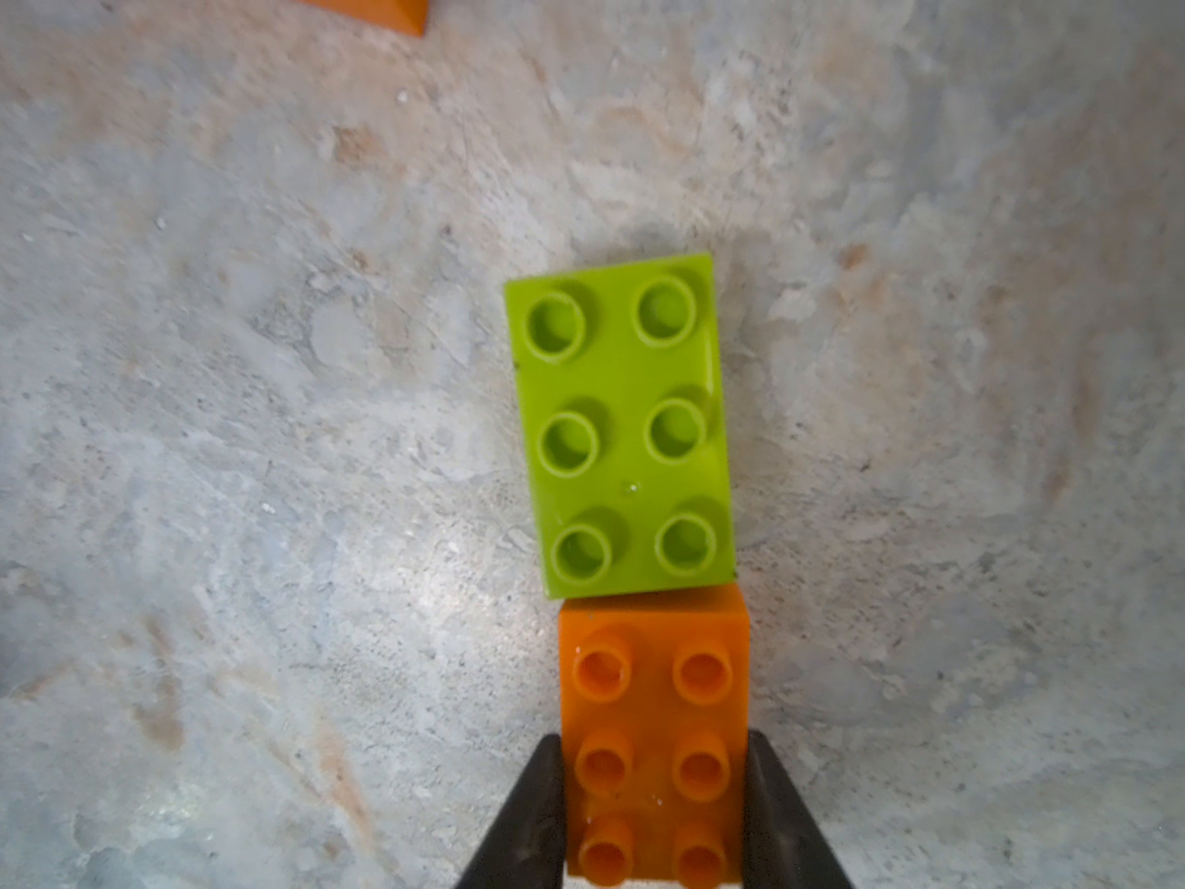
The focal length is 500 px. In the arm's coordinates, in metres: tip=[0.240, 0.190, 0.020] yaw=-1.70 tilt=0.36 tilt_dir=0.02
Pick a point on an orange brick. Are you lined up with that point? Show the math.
Orange brick: pixel (651, 693)
Going straight down, the gripper lands at: (647, 755)
Offset right in the image ≈ 0.002 m
Offset up in the image ≈ 0.018 m
Image right, in the arm's axes = (cos(yaw), sin(yaw)) = (cos(-1.70), sin(-1.70)) = (-0.129, -0.992)
Image up, in the arm's axes = (-sin(yaw), cos(yaw)) = (0.992, -0.129)
Move = offset right * image right + offset up * image up = 0.002 * (-0.129, -0.992) + 0.018 * (0.992, -0.129) = (0.018, -0.004) m
Target = tip + move = (0.240, 0.190) + (0.018, -0.004) = (0.258, 0.186) m
Length of the move = sqrt(0.018^2 + (-0.004)^2) = 0.018 m
Lined up (within 0.02 m)? 0.018 < 0.02, so yes
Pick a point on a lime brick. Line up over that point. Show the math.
Lime brick: pixel (621, 422)
Going straight down, the gripper lands at: (647, 755)
Offset right in the image ≈ -0.004 m
Offset up in the image ≈ 0.059 m
Image right, in the arm's axes = (cos(yaw), sin(yaw)) = (cos(-1.70), sin(-1.70)) = (-0.129, -0.992)
Image up, in the arm's axes = (-sin(yaw), cos(yaw)) = (0.992, -0.129)
Move = offset right * image right + offset up * image up = -0.004 * (-0.129, -0.992) + 0.059 * (0.992, -0.129) = (0.059, -0.004) m
Target = tip + move = (0.240, 0.190) + (0.059, -0.004) = (0.299, 0.186) m
Length of the move = sqrt(0.059^2 + (-0.004)^2) = 0.059 m
Lined up already (within 0.02 m)? 0.059 >= 0.02, so no
